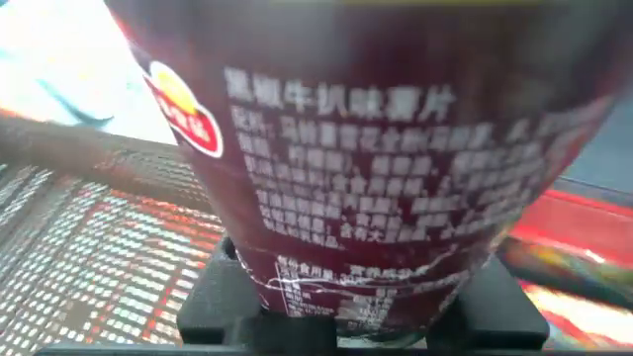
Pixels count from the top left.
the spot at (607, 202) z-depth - 18 centimetres.
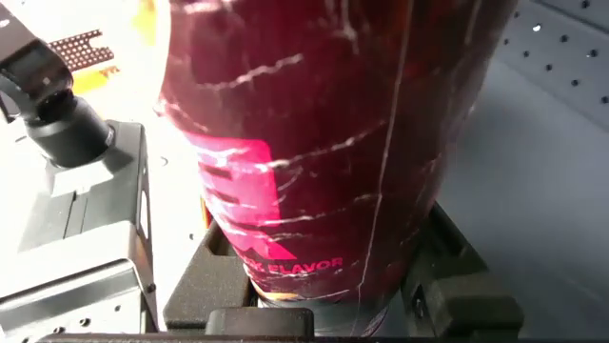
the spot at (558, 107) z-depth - 24 centimetres.
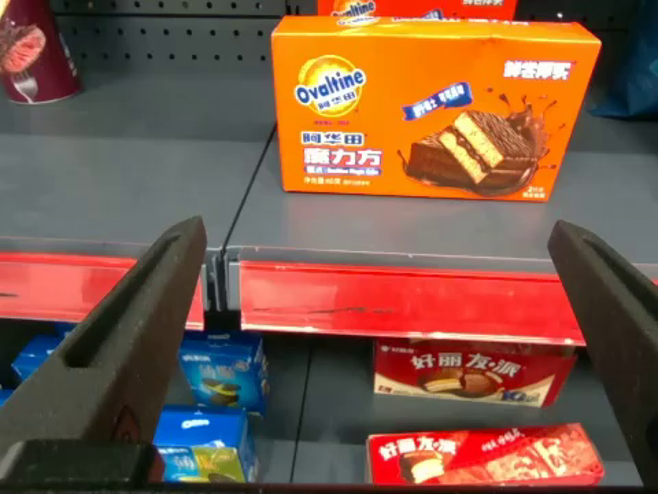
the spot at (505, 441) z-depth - 45 centimetres.
